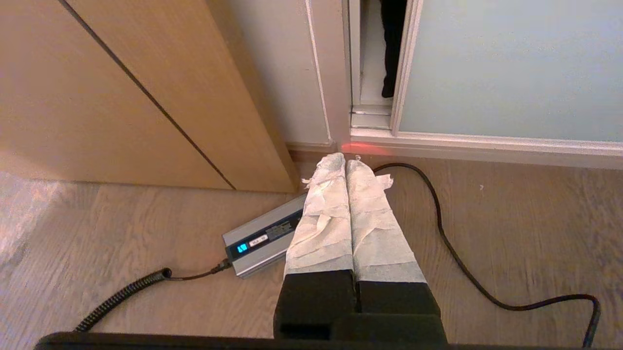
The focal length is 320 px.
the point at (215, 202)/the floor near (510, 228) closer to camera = the floor near (510, 228)
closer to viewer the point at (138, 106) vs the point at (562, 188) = the point at (138, 106)
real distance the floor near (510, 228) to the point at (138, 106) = 80.1 cm
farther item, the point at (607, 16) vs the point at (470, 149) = the point at (470, 149)
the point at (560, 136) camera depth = 70.1 cm
